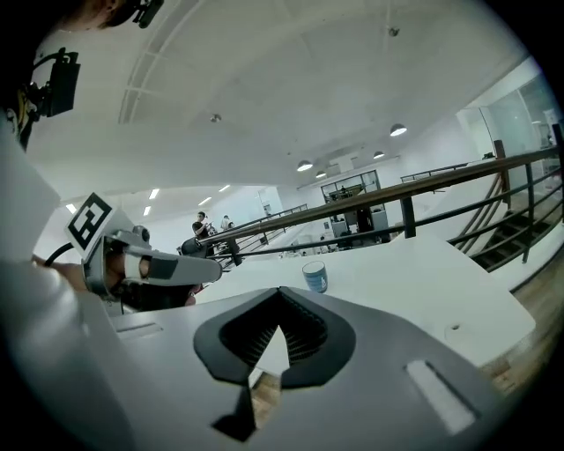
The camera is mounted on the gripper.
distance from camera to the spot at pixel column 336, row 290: 421 millimetres
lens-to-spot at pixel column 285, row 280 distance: 602 millimetres
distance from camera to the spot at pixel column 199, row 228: 3212 millimetres
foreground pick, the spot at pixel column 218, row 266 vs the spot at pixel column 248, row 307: The spot at pixel column 248, row 307
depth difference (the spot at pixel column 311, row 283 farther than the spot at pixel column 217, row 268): 266 millimetres
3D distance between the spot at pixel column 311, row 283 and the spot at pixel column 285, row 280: 223 millimetres
